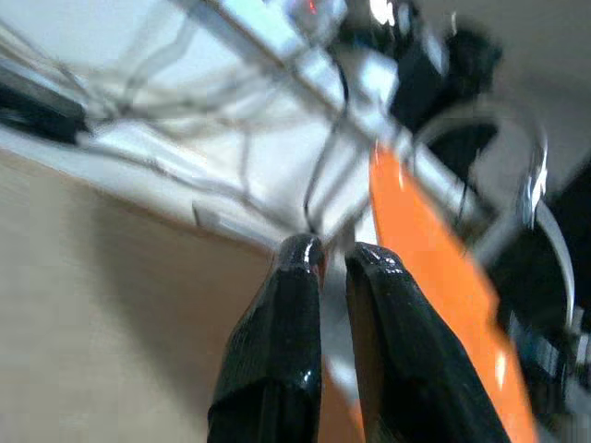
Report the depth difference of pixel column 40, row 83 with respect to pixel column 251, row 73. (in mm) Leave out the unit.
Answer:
-96
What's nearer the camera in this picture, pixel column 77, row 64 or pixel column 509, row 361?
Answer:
pixel column 509, row 361
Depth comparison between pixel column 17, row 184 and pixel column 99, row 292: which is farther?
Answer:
pixel column 17, row 184
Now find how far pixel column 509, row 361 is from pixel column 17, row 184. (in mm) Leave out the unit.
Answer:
381
